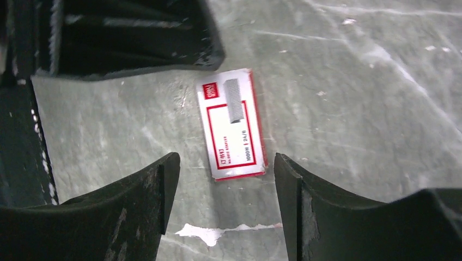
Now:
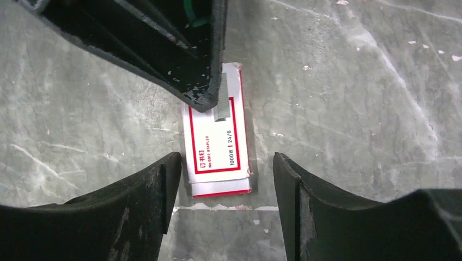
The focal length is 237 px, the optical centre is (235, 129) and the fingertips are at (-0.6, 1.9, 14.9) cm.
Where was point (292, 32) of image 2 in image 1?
[302, 62]
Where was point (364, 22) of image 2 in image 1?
[375, 37]
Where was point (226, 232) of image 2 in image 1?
[269, 247]
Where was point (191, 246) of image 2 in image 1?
[241, 260]
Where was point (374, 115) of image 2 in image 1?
[395, 128]
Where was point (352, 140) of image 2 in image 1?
[375, 155]
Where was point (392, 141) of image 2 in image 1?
[418, 150]
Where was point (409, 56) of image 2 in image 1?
[428, 63]
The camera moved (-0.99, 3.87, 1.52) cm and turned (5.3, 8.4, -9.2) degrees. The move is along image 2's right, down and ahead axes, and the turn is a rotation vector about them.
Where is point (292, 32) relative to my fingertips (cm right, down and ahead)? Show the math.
Same point in image 1: (302, 62)
Lens distortion: small
With the camera's turn undone = (302, 62) rotated by (-5.3, -8.4, 9.2) degrees = (272, 95)
Parallax in y = 95 − 32 = 63 px
Pixels from centre = 95 − 129 = -34 px
Depth = (focal length × move down − pixels from centre × move ahead) ÷ parallax = (237 × 3.87 − (-34) × 1.52) ÷ 63 = (917.19 − (-51.68)) ÷ 63 = 968.87 ÷ 63 = 15.4 cm
Right of the camera = (x − centre x) × depth ÷ focal length = (292 − 235) × 15.4 ÷ 237 = 3.7 cm
Down from the camera = (y − centre y) × depth ÷ focal length = (32 − 129) × 15.4 ÷ 237 = -6.3 cm
From the fingertips = (right, down, depth) − fingertips = (3.7, -6.3, 15.4) − (-0.6, 1.9, 14.9) = (4.3, -8.2, 0.5) cm
If I closed now, would that point be between the fingertips? no
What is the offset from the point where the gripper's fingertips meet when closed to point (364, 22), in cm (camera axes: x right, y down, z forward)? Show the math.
Same point in image 1: (375, 37)
Lens distortion: small
With the camera's turn undone = (375, 37) rotated by (-5.3, -8.4, 9.2) degrees = (339, 85)
Parallax in y = 85 − 22 = 63 px
Pixels from centre = 85 − 129 = -44 px
Depth = (focal length × move down − pixels from centre × move ahead) ÷ parallax = (237 × 3.87 − (-44) × 1.52) ÷ 63 = (917.19 − (-66.88)) ÷ 63 = 984.07 ÷ 63 = 15.6 cm
Right of the camera = (x − centre x) × depth ÷ focal length = (364 − 235) × 15.6 ÷ 237 = 8.5 cm
Down from the camera = (y − centre y) × depth ÷ focal length = (22 − 129) × 15.6 ÷ 237 = -7.0 cm
From the fingertips = (right, down, depth) − fingertips = (8.5, -7.0, 15.6) − (-0.6, 1.9, 14.9) = (9.1, -8.9, 0.7) cm
If I closed now, would that point be between the fingertips? no
